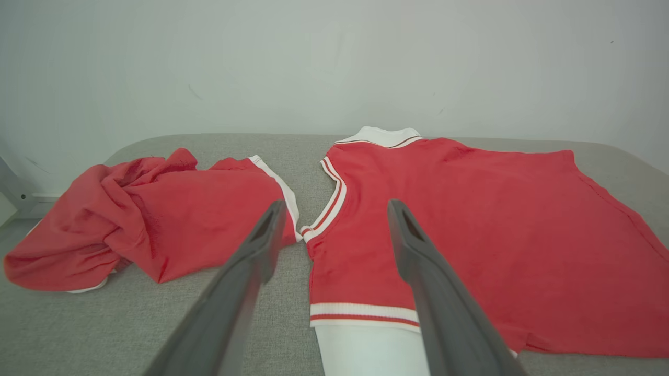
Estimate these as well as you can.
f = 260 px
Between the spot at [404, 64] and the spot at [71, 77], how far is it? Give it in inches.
27.6
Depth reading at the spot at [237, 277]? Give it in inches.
2.8
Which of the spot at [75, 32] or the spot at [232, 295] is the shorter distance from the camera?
spot at [232, 295]
